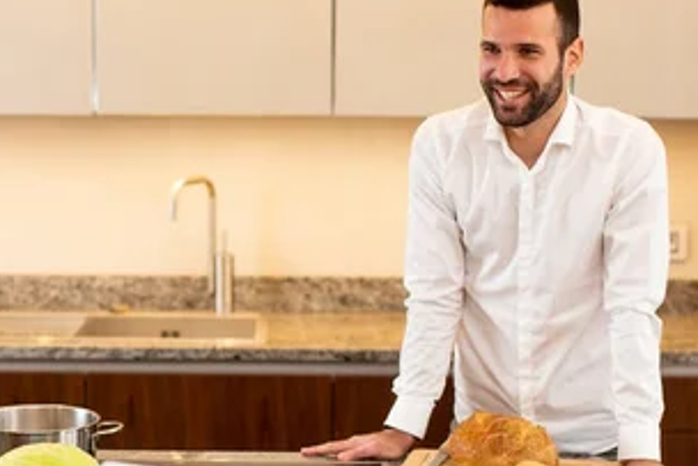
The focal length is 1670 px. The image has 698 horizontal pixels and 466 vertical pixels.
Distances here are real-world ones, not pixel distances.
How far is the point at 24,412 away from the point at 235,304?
6.48ft

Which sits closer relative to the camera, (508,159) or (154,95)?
(508,159)

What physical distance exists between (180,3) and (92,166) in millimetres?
615

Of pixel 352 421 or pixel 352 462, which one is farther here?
pixel 352 421

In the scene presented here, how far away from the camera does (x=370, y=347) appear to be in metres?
3.87

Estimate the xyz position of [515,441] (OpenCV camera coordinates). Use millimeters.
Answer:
(250, 315, 2537)

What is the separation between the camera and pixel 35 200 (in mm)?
4466

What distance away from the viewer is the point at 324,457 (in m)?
2.78

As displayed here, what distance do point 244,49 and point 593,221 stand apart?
1.29m

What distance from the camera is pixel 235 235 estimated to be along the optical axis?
14.7 feet

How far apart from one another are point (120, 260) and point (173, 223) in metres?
0.17

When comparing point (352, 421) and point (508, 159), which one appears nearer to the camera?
point (508, 159)

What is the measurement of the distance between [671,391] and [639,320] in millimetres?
962

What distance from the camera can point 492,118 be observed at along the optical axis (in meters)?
3.16

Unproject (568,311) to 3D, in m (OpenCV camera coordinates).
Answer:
(0.41, 0.15, 3.15)

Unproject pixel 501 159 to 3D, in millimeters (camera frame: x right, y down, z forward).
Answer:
(281, -136, 3121)

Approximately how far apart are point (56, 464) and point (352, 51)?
2121 mm

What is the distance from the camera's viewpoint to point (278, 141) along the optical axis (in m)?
4.47

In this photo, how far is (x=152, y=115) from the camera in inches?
172

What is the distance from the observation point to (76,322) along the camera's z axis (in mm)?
4378

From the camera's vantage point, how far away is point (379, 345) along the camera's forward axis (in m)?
3.90
